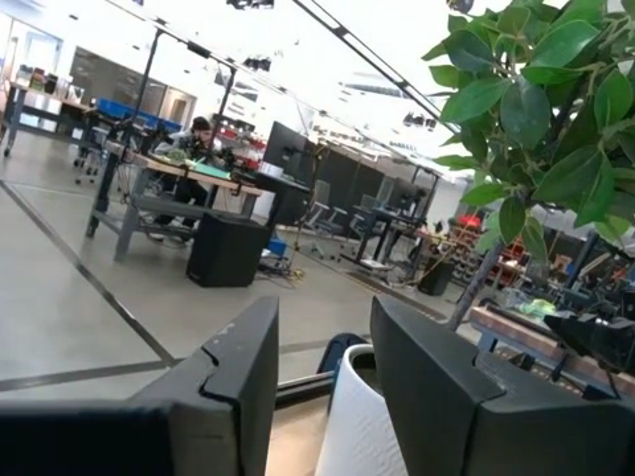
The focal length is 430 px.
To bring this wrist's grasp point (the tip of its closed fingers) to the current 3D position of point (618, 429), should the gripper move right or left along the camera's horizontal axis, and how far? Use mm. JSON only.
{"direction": "right", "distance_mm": 23}

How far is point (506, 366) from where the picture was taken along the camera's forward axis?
0.070 meters

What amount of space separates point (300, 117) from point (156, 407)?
528.1 centimetres

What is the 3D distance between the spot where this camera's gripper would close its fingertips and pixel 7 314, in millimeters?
2489

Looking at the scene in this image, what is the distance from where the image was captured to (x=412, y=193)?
532.0 centimetres

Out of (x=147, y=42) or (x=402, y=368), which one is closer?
(x=402, y=368)

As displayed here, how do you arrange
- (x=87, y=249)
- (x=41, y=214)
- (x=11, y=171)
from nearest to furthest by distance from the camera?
(x=87, y=249), (x=41, y=214), (x=11, y=171)

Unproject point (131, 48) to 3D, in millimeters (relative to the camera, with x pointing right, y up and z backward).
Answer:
(-2124, 2169, -4765)

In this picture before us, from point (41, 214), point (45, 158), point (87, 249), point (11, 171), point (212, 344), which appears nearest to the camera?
point (212, 344)

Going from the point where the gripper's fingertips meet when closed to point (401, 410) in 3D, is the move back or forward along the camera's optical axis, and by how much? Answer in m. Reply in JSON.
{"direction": "back", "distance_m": 0.023}

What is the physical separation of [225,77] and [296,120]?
0.974m

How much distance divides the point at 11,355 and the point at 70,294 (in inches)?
27.79

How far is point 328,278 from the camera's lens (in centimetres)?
453.2

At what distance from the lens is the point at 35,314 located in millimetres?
2108

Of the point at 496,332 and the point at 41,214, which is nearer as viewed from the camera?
the point at 496,332

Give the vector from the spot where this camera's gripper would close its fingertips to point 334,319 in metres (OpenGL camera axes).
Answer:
(0.122, -0.623, -3.289)

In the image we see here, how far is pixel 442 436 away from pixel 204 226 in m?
3.323

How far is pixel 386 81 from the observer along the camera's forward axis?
16.982ft

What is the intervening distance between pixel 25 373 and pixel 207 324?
111.8 centimetres

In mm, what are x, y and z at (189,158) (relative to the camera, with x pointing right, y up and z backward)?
(-1052, 657, -3471)

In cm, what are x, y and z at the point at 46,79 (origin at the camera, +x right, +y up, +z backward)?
(-305.6, 178.7, -464.3)

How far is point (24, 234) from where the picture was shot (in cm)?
302.2

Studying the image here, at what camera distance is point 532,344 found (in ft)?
4.520

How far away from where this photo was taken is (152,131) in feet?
10.154

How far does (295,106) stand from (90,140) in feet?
7.974

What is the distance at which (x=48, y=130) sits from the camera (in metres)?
4.983
